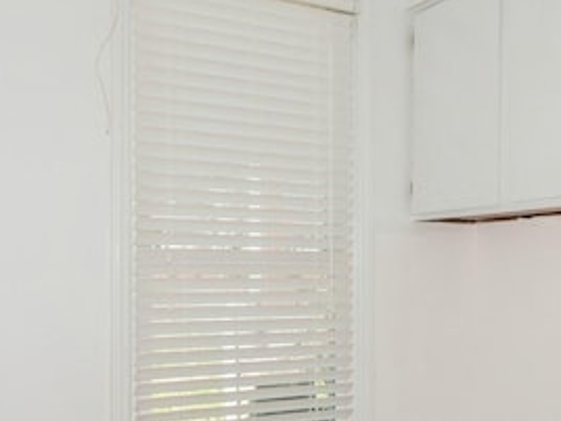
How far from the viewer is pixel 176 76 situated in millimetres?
2483

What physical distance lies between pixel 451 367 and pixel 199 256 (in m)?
1.17

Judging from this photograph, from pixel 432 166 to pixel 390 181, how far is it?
0.59ft

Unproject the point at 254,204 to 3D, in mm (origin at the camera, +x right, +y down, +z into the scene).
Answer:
(-91, -18, 2563)

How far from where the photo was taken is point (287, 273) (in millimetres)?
2600

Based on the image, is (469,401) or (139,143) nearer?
(139,143)

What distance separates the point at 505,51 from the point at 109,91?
4.25ft

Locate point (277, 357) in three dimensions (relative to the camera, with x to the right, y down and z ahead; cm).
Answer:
(-1, 52, 256)

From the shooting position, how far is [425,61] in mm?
2831

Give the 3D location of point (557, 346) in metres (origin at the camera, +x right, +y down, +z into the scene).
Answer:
(0.98, 0.48, 2.58)

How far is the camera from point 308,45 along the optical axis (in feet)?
8.96

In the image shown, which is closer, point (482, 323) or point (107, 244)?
point (107, 244)

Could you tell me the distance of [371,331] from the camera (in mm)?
2750

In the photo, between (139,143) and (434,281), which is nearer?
(139,143)

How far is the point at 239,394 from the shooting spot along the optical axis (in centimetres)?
248

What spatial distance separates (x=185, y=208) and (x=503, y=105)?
1.11 meters

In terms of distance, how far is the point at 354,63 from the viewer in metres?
2.82

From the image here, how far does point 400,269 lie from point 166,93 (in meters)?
1.12

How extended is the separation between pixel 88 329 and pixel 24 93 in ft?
2.44

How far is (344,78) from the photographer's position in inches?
110

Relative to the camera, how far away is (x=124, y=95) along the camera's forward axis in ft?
7.82
